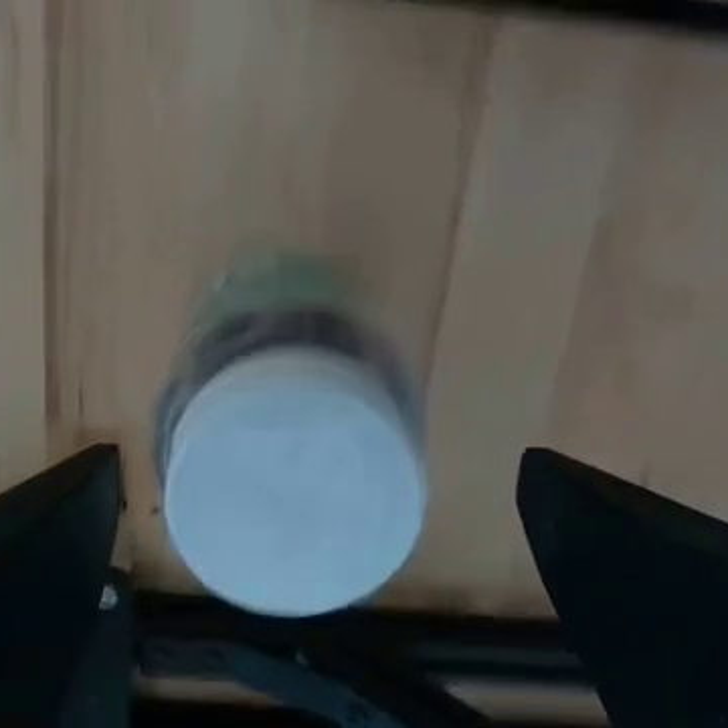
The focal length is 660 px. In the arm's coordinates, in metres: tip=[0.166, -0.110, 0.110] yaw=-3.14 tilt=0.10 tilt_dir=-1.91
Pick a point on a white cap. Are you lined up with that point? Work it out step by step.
White cap: at (294, 480)
Spot straight below the gripper: (323, 453)
Error right in the picture: about -0.006 m
Error up in the picture: about -0.006 m
Picture right, in the arm's axes = (cos(yaw), sin(yaw)) = (cos(-3.14), sin(-3.14)) = (-1.000, -0.002)
Picture up, in the arm's axes = (-sin(yaw), cos(yaw)) = (0.002, -1.000)
Move = error right * picture right + error up * picture up = -0.006 * (-1.000, -0.002) + (-0.006) * (0.002, -1.000) = (0.006, 0.006) m
New position = tip + move = (0.166, -0.110) + (0.006, 0.006) = (0.172, -0.104) m
Distance to move = sqrt(0.006^2 + 0.006^2) = 0.008 m
Lined up (within 0.02 m)? 0.008 < 0.02, so yes
